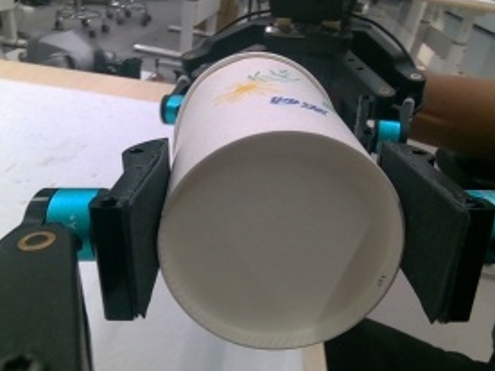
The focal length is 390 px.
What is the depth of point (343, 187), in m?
0.08
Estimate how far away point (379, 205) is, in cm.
8.0
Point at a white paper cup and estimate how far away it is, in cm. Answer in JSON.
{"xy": [282, 235], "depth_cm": 8.1}
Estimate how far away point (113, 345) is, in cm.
20.4
